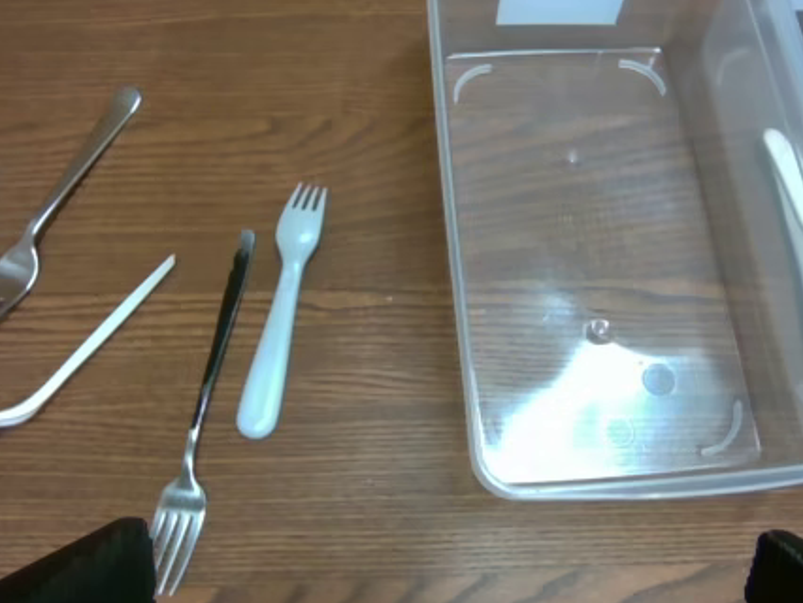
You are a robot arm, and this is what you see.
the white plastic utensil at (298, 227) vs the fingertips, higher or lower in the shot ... Higher.
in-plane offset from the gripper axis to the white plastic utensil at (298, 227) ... Left by 3.6 inches, down by 1.2 inches.
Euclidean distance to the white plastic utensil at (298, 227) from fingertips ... 11.8 inches.
